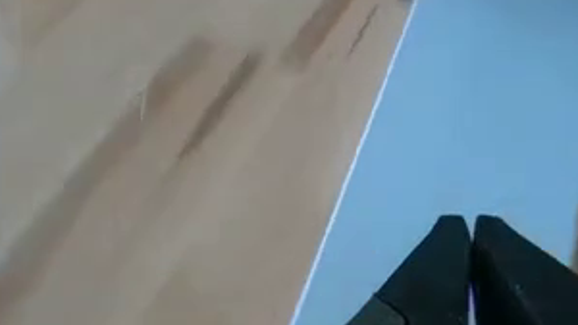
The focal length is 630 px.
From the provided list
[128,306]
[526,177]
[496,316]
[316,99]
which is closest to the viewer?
[496,316]

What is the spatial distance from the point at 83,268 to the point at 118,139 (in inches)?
1.64

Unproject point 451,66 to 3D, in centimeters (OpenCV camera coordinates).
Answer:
(3.4, -2.0, 12.8)

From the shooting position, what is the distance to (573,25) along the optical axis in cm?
13.0

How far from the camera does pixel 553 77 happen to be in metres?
0.125

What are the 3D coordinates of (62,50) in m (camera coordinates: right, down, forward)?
(-0.074, -0.038, 0.224)

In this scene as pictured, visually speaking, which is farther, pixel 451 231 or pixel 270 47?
pixel 270 47

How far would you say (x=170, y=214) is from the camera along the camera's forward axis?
192mm

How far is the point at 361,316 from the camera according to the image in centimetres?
7.0

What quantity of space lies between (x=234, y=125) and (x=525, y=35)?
0.339ft

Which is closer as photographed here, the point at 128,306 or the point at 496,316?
the point at 496,316

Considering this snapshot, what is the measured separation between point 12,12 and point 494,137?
0.182m

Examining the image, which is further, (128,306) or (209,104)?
(209,104)

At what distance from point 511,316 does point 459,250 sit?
0.049 ft

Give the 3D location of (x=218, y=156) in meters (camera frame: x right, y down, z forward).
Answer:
(-0.021, -0.002, 0.201)

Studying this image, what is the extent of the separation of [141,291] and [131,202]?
0.090 feet

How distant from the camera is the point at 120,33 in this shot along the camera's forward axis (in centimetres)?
22.7

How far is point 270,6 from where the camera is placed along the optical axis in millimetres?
230

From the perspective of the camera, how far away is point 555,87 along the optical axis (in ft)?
0.407

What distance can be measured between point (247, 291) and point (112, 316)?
0.116 feet

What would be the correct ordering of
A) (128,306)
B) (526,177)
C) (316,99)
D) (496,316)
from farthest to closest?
(316,99) → (128,306) → (526,177) → (496,316)

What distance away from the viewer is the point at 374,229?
4.43 inches

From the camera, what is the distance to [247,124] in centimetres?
20.6
